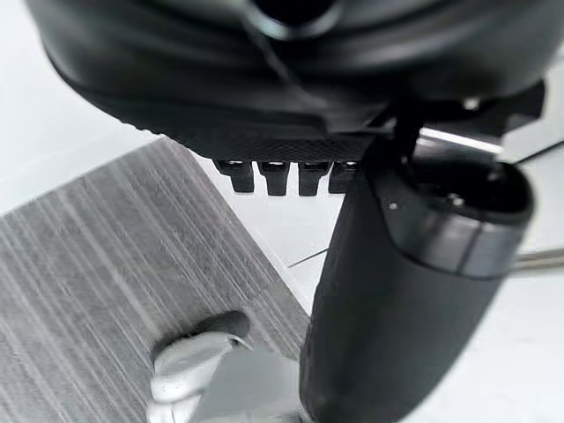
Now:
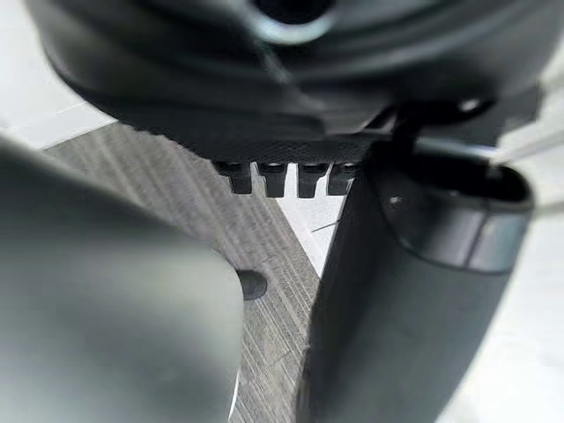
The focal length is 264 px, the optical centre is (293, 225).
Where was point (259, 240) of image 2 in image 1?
[236, 281]
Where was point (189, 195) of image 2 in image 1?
[159, 243]
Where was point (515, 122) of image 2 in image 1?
on the gripper
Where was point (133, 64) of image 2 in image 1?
on the gripper
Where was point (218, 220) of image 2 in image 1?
[191, 266]
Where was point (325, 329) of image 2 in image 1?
on the gripper
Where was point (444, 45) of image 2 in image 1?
on the gripper
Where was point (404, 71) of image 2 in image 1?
on the gripper
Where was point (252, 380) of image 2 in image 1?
out of view
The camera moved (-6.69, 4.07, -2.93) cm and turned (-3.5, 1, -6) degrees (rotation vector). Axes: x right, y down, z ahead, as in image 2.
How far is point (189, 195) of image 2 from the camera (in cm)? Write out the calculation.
Same point in image 1: (159, 243)
Lens distortion: small
Without the rotation = (159, 243) rotated by (3.5, -1, 6) degrees = (153, 213)
Shift in x = 153 − 189 = -36 px
Pixels from centre = 153 − 293 = -140 px
Depth = (focal length × move right − pixels from centre × move ahead) / shift = (264 × (-6.69) − (-140) × (-2.93)) / (-36) = (-1766.16 − 410.2) / (-36) = -2176.36 / (-36) = 60.5 cm
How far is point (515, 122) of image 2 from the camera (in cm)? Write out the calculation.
Same point in image 1: it moves with the camera, so can't triangulate
Depth by eye ≈ 4.9 cm
